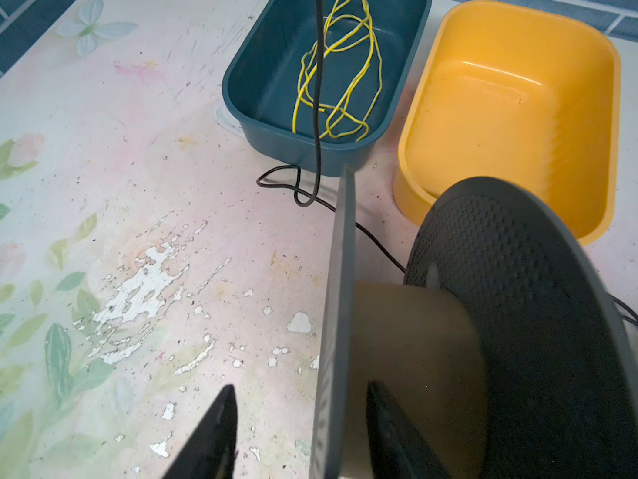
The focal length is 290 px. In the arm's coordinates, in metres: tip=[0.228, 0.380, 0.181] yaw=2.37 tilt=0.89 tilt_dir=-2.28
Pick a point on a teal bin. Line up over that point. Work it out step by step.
Teal bin: at (235, 74)
Spot straight below the gripper: (311, 380)
Gap right in the image ≈ -0.066 m
Gap up in the image ≈ 0.260 m
Image right, in the arm's axes = (cos(yaw), sin(yaw)) = (cos(2.37), sin(2.37)) = (-0.717, 0.697)
Image up, in the arm's axes = (-sin(yaw), cos(yaw)) = (-0.697, -0.717)
Move = gap right * image right + gap up * image up = -0.066 * (-0.717, 0.697) + 0.260 * (-0.697, -0.717) = (-0.134, -0.232) m
Target = tip + move = (0.228, 0.380) + (-0.134, -0.232) = (0.094, 0.148) m
Distance to move = sqrt((-0.134)^2 + (-0.232)^2) = 0.268 m
Lined up to begin with (within 0.02 m)? 0.268 >= 0.02, so no
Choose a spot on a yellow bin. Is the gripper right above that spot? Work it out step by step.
Yellow bin: at (507, 15)
Spot straight below the gripper: (311, 380)
Gap right in the image ≈ 0.216 m
Gap up in the image ≈ 0.322 m
Image right, in the arm's axes = (cos(yaw), sin(yaw)) = (cos(2.37), sin(2.37)) = (-0.717, 0.697)
Image up, in the arm's axes = (-sin(yaw), cos(yaw)) = (-0.697, -0.717)
Move = gap right * image right + gap up * image up = 0.216 * (-0.717, 0.697) + 0.322 * (-0.697, -0.717) = (-0.379, -0.080) m
Target = tip + move = (0.228, 0.380) + (-0.379, -0.080) = (-0.151, 0.300) m
Distance to move = sqrt((-0.379)^2 + (-0.080)^2) = 0.387 m
Lined up (within 0.02 m)? 0.387 >= 0.02, so no
